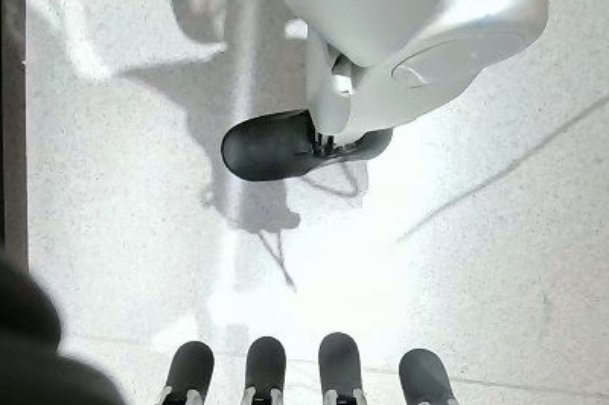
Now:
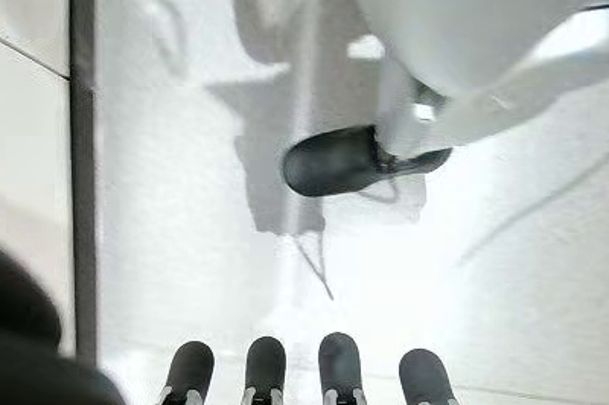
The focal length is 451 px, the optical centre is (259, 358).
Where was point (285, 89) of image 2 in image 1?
[224, 69]
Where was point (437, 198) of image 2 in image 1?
[377, 185]
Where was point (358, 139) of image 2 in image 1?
[296, 122]
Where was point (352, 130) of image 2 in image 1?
[291, 113]
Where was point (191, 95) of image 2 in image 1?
[126, 72]
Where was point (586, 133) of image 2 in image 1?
[515, 124]
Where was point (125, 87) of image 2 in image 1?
[56, 61]
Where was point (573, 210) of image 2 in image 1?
[502, 200]
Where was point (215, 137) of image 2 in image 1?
[152, 117]
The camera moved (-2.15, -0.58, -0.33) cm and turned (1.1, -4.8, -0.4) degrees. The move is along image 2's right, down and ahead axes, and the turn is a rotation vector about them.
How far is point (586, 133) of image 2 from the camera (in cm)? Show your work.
In image 1: (515, 124)
Lens distortion: small
Corrected for the turn = (515, 124) rotated by (-1.1, 4.8, 0.4) degrees = (566, 125)
Parallax in x = 566 - 586 = -20 px
Pixels from centre = 566 - 259 = 307 px
Depth = (focal length * move right - pixels from centre * move ahead) / parallax = (451 * (-2.15) - 307 * (-0.33)) / (-20) = (-969.65 - (-101.31)) / (-20) = -868.34 / (-20) = 43.4 cm
